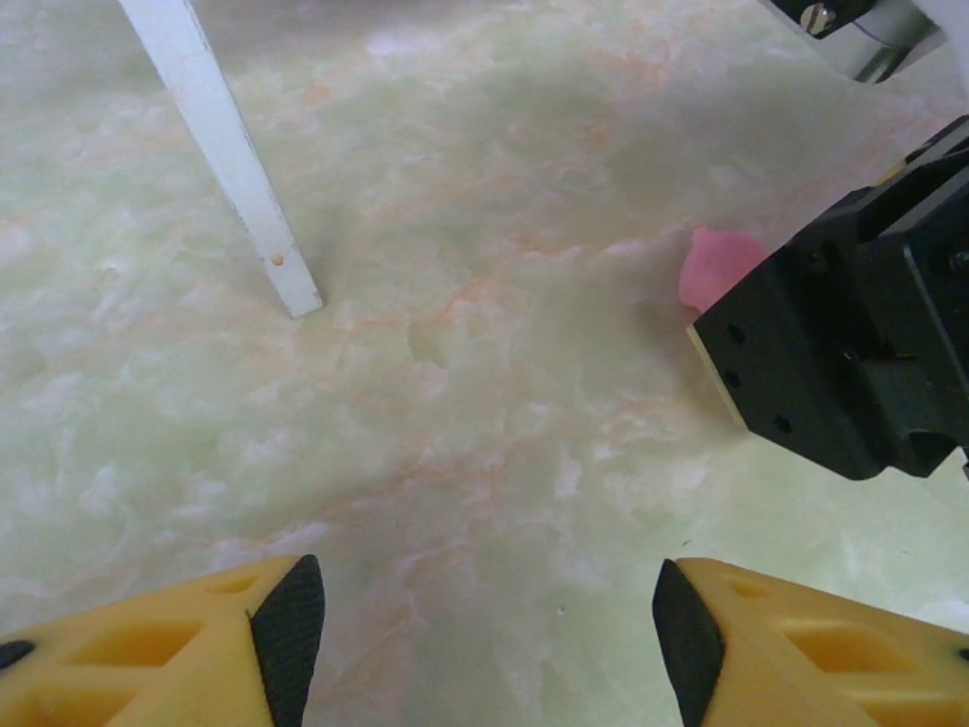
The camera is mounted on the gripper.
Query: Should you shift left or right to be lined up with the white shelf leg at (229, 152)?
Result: Going by the photo, left.
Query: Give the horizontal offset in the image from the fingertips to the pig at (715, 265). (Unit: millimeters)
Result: Maybe 74 millimeters right.
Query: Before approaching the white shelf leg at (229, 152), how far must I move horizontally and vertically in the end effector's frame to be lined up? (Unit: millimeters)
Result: You'd move 63 millimeters left and 48 millimeters up.
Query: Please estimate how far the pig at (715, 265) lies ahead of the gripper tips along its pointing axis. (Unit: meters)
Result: Estimated 0.122 meters.
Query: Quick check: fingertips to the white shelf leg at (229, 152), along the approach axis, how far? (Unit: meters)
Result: The white shelf leg at (229, 152): 0.077 meters.
